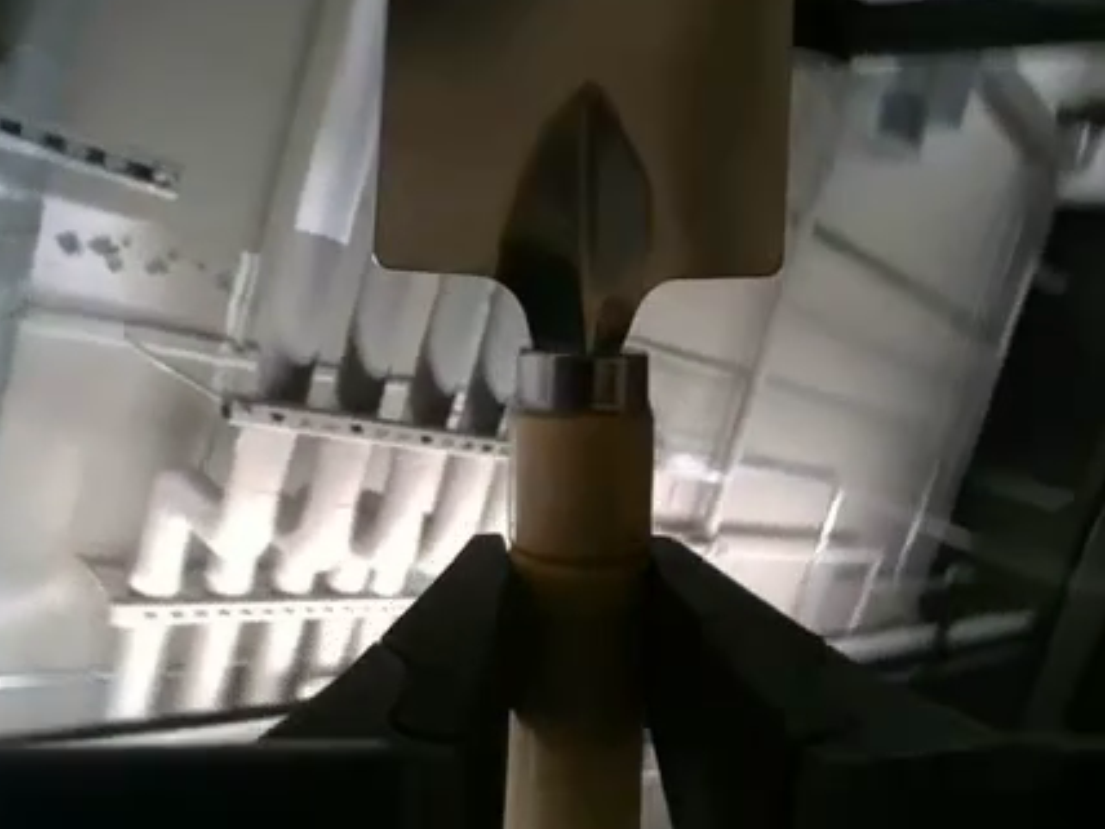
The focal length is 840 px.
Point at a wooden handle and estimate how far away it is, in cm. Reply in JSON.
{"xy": [579, 453], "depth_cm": 9.4}
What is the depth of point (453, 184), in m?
0.095
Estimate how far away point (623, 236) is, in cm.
9.6
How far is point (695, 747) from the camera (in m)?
0.076
